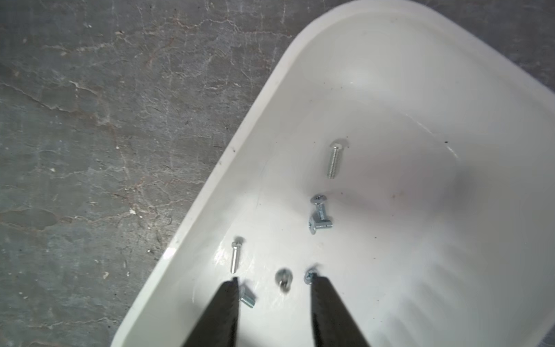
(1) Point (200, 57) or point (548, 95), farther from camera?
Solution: Point (200, 57)
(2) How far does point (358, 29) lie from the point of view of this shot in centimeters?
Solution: 10.7 cm
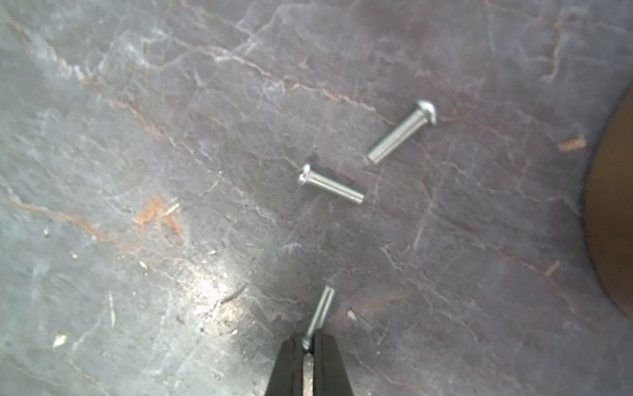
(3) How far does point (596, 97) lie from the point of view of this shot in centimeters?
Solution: 9.4 cm
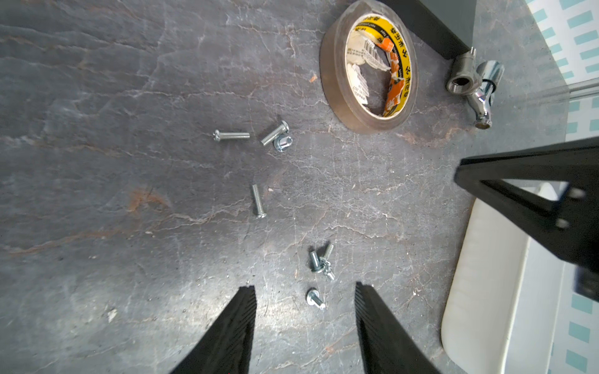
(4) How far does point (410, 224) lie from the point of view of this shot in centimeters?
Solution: 22.9 cm
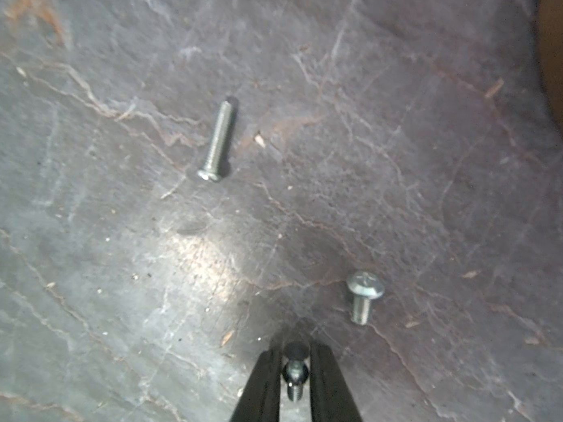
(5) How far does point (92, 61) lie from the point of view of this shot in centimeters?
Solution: 8.5 cm
